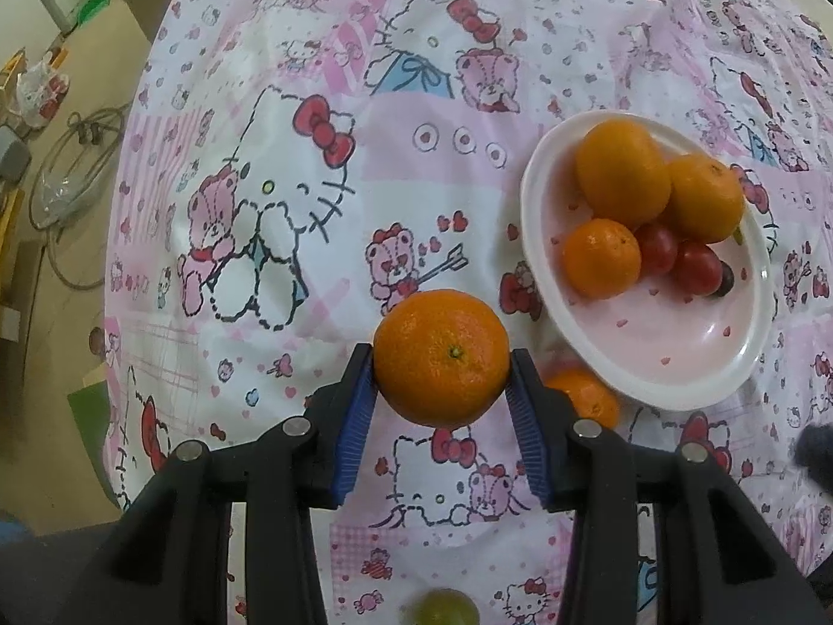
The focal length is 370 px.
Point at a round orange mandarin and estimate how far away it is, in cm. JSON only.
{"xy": [442, 357], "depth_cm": 9.9}
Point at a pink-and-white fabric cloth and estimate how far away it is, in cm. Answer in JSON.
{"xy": [293, 190], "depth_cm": 17.6}
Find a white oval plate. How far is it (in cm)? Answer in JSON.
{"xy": [734, 353], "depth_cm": 17.3}
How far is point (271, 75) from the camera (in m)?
0.19
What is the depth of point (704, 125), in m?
0.24
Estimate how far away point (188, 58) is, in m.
0.22
